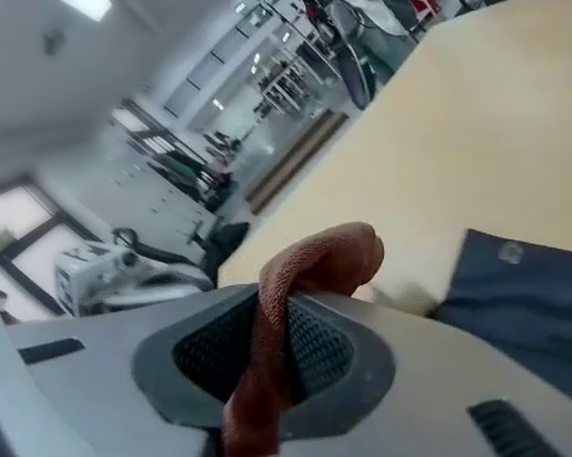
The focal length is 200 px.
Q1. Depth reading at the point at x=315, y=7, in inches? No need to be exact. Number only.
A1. 30

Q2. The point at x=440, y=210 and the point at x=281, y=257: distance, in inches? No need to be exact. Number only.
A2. 8

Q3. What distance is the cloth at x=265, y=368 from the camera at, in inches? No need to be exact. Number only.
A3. 4

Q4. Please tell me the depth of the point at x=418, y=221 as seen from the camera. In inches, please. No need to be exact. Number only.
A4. 8

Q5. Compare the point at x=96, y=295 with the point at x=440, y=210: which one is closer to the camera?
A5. point at x=96, y=295

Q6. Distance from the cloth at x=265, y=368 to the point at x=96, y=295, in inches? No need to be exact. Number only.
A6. 7

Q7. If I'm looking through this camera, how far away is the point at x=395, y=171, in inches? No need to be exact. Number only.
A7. 11

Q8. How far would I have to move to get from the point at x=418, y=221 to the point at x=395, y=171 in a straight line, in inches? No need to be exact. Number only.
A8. 4

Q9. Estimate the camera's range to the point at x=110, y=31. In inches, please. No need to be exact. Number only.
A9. 44

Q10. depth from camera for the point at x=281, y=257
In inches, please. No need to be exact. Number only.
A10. 4

